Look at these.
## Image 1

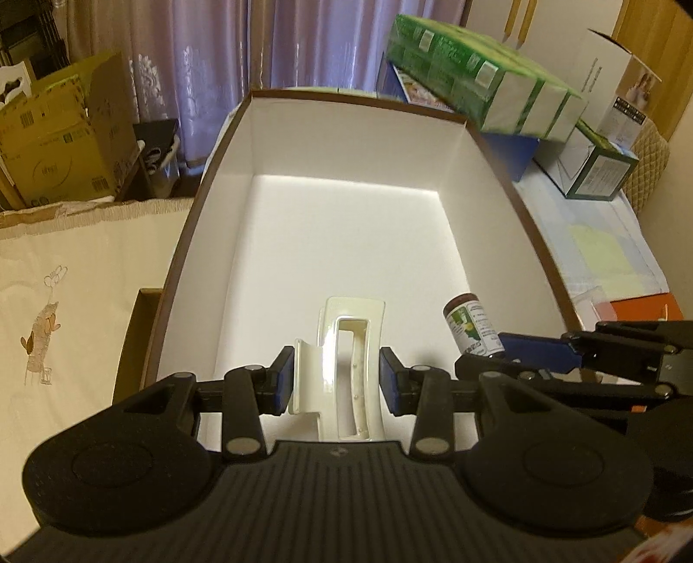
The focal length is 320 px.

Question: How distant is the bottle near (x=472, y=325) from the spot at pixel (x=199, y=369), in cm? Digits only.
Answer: 17

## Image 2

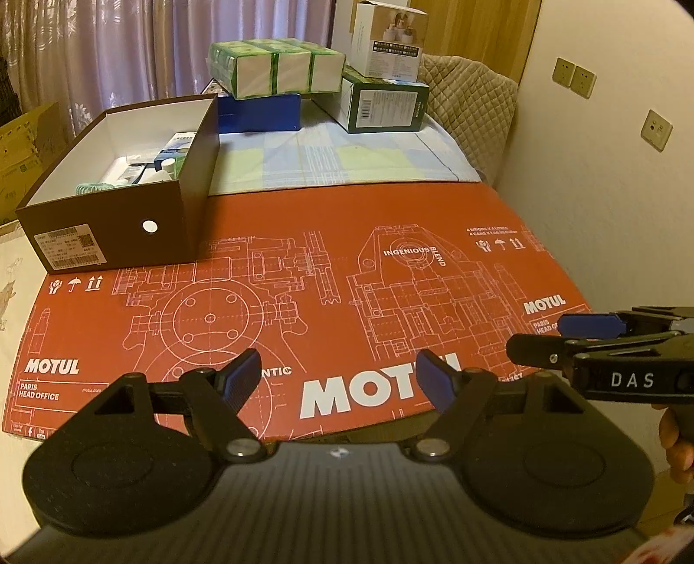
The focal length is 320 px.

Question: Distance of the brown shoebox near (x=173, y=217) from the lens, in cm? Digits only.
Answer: 32

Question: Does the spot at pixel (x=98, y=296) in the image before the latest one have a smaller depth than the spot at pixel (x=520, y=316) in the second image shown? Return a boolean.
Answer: false

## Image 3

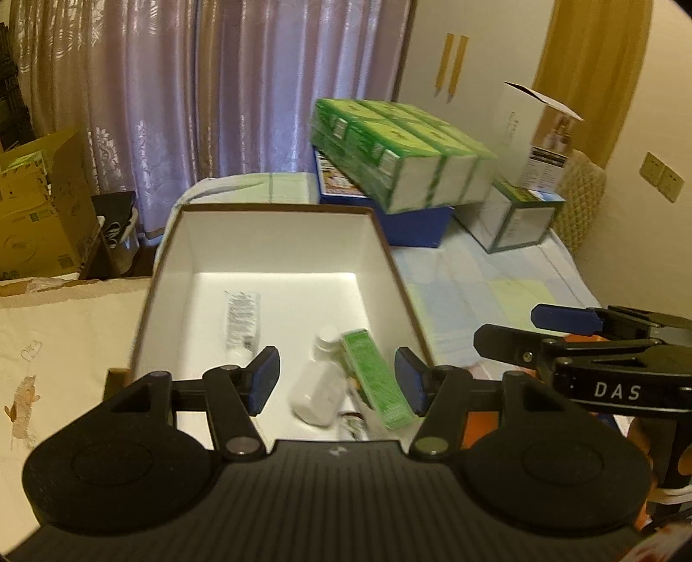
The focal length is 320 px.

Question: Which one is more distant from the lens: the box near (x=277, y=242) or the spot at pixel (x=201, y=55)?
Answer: spot at pixel (x=201, y=55)

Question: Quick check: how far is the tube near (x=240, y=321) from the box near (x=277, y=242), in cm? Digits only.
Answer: 11

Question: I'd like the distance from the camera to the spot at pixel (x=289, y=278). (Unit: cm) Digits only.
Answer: 45

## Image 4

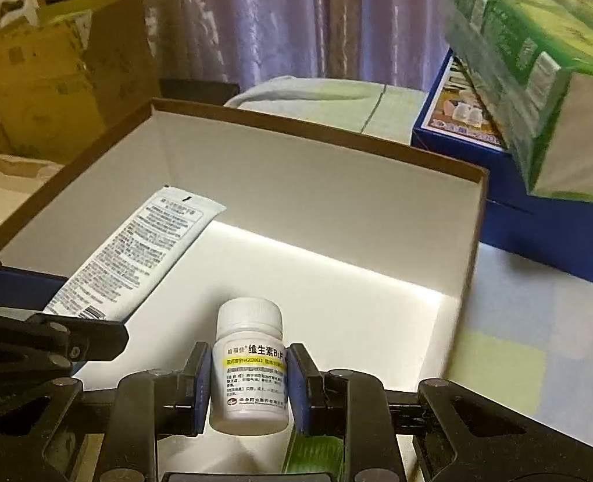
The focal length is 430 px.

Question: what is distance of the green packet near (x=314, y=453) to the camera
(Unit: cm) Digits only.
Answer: 18

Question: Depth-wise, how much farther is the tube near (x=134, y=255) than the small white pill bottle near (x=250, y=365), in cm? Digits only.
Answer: 8

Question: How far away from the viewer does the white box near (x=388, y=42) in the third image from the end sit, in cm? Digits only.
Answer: 57

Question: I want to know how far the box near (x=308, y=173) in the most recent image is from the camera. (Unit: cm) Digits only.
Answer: 29

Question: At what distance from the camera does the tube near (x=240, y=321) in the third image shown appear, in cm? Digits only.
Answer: 38

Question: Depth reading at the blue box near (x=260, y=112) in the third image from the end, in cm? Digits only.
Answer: 62

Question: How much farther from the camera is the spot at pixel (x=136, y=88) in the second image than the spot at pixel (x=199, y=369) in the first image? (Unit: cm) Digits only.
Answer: 103

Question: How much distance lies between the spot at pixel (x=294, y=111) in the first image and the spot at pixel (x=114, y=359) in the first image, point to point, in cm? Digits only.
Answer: 51

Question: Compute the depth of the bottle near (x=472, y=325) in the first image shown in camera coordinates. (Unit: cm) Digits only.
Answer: 17

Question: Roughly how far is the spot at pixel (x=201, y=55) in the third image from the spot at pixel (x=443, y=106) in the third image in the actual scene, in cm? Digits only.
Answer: 95

